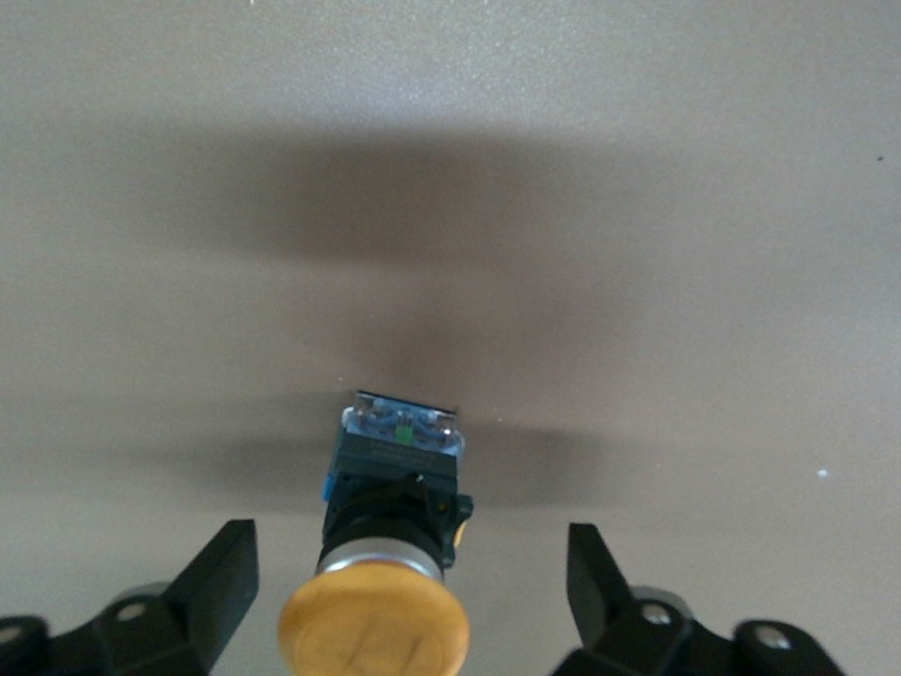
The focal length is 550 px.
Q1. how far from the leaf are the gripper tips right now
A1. no leaf visible

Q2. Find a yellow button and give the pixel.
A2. (x=377, y=626)

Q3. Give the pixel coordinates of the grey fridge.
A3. not in view

